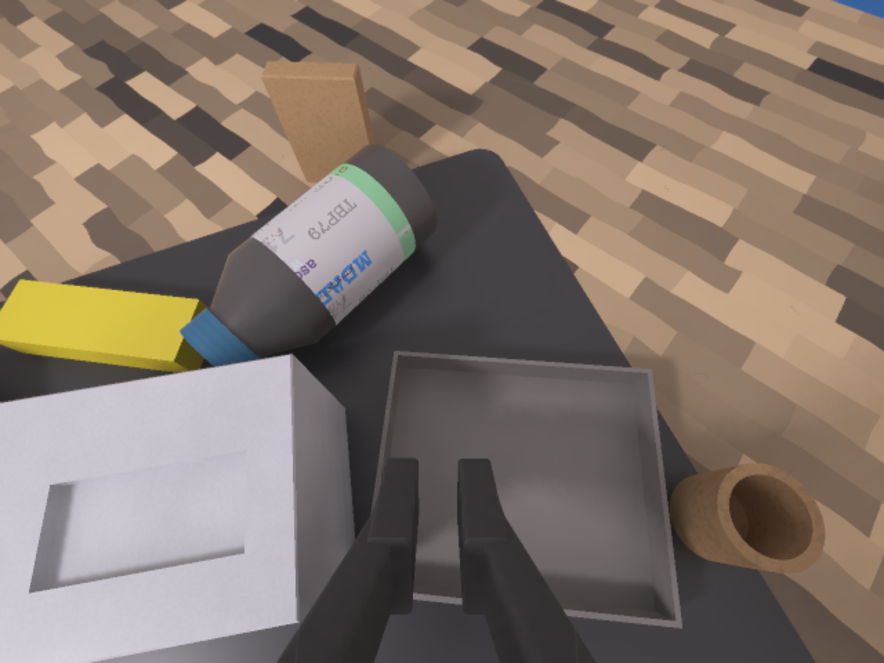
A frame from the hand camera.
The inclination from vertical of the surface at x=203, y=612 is 90 deg.
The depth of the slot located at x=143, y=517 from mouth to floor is 0.4 centimeters.
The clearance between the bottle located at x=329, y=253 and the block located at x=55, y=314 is 0.8 centimeters.
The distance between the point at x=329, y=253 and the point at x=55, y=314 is 13.3 centimeters.
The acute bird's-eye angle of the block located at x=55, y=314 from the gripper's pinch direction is 8 deg.
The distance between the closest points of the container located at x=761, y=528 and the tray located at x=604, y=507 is 0.8 centimeters.
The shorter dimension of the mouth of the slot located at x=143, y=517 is 2.5 centimeters.
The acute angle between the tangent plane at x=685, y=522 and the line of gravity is 1 deg.
